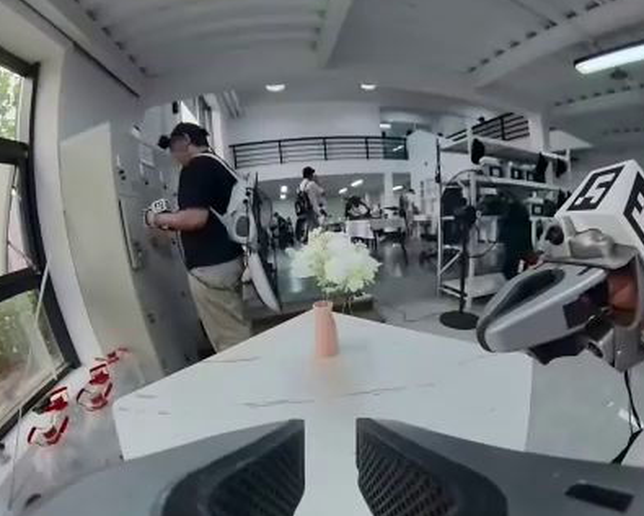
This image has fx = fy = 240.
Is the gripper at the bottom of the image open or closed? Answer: The gripper is open, with a gap between its two jaws.
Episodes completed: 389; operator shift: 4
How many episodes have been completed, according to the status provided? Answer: 389 episodes
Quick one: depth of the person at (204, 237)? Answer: roughly 1.36m
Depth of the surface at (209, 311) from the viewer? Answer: roughly 1.44m
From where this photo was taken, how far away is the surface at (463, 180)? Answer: roughly 2.52m
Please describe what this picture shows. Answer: The picture shows a white table with pale flowers in a pink vase, viewed from between the jaws of a gripper, in a large workspace with people, shelves and another gripper device in view.
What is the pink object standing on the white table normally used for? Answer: It is a vase, which is normally used for holding flowers.
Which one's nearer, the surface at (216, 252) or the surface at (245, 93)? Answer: the surface at (216, 252)
